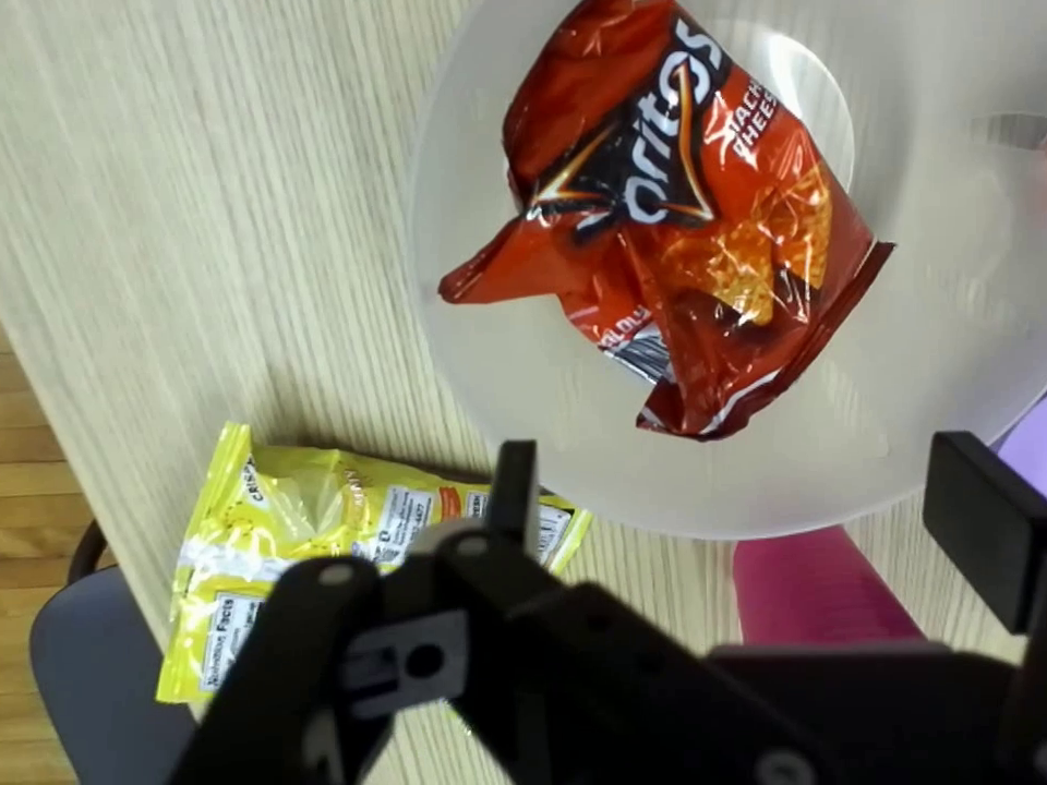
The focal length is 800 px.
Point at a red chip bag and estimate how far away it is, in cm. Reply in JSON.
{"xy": [695, 234], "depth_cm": 24.4}
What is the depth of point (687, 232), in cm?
24.2
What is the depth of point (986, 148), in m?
0.27
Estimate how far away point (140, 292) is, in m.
0.30
